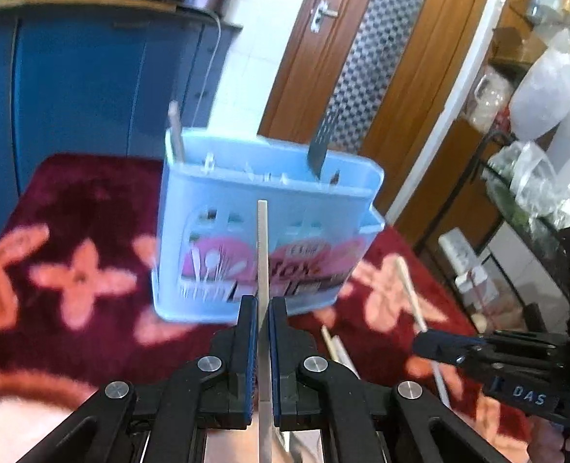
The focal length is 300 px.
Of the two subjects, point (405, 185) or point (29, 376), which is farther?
point (405, 185)

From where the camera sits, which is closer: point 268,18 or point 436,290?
point 436,290

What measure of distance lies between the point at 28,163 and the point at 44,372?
1.926ft

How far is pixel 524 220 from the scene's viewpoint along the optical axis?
1.291 feet

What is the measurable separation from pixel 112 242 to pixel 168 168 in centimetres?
15.8

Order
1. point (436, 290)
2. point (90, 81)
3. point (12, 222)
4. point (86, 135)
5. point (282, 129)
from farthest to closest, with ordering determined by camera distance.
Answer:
point (282, 129)
point (86, 135)
point (90, 81)
point (436, 290)
point (12, 222)

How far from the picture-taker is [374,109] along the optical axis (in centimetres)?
142.5

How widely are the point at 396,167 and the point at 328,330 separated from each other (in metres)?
1.47

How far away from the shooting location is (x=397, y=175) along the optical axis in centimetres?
158.3

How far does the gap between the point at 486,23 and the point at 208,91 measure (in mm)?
1537

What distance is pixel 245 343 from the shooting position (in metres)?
0.09

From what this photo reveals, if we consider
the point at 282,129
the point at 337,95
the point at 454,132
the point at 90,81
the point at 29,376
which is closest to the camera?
the point at 29,376

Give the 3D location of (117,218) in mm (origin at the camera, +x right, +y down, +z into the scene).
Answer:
(-186, -14, 298)

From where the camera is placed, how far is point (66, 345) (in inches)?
6.58

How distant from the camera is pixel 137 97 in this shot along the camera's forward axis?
0.82m

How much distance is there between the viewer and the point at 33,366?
13.8cm

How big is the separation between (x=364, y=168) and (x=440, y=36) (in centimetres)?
144.7

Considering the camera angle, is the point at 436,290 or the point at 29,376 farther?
the point at 436,290

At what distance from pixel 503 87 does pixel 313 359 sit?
145.0cm

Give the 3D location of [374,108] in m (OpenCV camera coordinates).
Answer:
(0.474, -0.636, 1.422)

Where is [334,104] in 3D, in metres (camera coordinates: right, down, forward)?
(0.265, -0.654, 1.441)

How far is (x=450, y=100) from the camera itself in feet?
4.26

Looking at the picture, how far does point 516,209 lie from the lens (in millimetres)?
405
